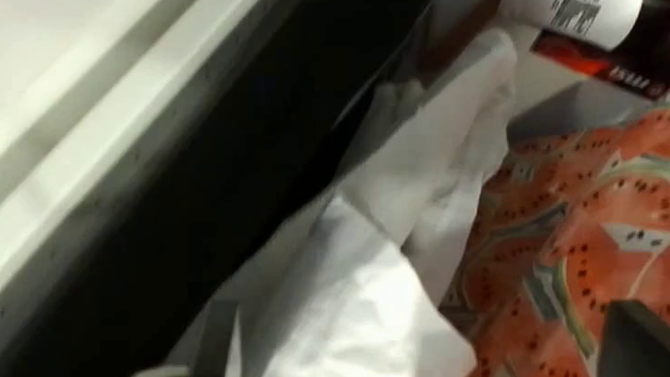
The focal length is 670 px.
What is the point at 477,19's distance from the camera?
2.465ft

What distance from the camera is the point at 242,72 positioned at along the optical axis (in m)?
0.383

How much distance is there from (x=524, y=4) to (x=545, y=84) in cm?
11.0

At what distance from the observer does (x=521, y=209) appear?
0.712 metres

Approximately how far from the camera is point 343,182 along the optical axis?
45.3cm

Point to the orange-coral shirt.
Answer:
(585, 282)

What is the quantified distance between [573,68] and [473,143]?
20.5 centimetres

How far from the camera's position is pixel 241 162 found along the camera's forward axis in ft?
1.198

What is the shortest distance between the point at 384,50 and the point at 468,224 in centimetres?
18.3

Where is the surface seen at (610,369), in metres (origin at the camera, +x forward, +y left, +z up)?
(0.157, -0.064, -0.042)

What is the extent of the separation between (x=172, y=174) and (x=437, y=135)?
0.260 metres

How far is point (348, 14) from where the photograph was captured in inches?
16.93

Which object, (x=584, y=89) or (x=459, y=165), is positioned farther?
(x=584, y=89)

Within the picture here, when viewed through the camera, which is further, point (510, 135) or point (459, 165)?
point (510, 135)

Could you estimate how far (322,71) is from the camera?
41.1 centimetres

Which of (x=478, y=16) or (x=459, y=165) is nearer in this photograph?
(x=459, y=165)

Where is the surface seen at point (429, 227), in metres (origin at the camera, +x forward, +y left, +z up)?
(0.529, -0.073, -0.031)

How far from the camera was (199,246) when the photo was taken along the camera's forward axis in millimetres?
338

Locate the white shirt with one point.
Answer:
(363, 350)
